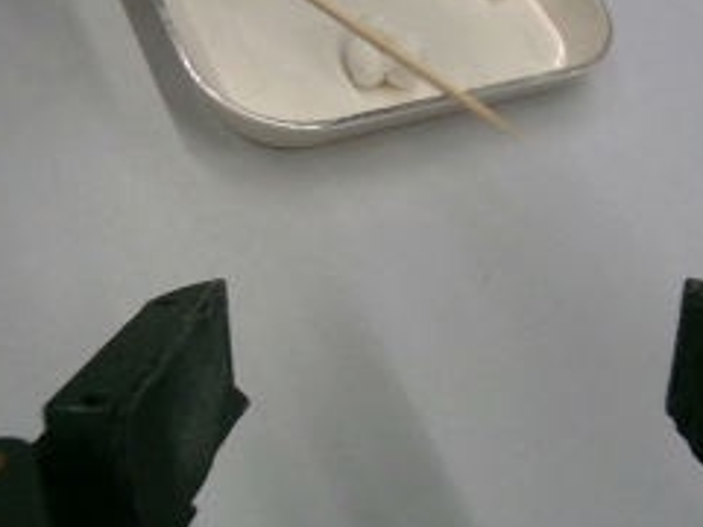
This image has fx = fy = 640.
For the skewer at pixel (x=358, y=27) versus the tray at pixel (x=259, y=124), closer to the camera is the tray.
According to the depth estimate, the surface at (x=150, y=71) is 18.9 centimeters from the camera.
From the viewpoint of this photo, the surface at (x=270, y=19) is 20.7 centimeters away.
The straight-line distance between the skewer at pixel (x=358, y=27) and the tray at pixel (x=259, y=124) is 5.6 centimeters.
